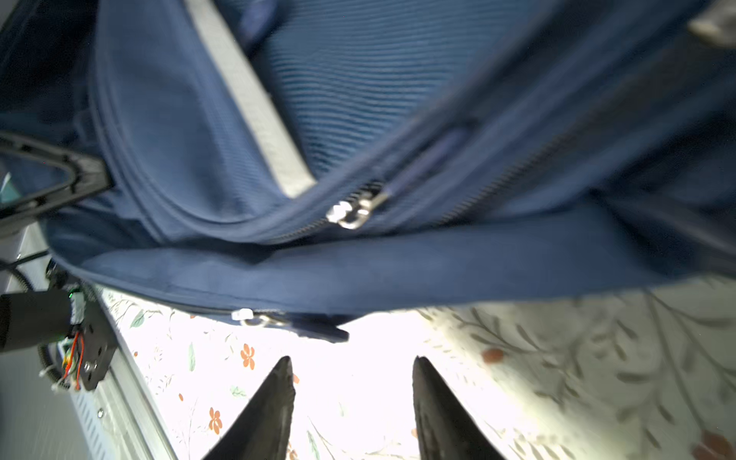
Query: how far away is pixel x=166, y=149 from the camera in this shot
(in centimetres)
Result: About 10.0 centimetres.
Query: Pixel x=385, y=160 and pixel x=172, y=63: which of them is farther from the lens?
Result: Pixel x=172, y=63.
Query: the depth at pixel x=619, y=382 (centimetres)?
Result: About 11.1 centimetres.
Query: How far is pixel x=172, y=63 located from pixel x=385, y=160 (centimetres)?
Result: About 10.4 centimetres.
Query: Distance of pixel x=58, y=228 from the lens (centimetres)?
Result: About 13.4 centimetres.
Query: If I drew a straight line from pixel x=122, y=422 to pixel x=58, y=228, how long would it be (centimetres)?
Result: About 26.2 centimetres.
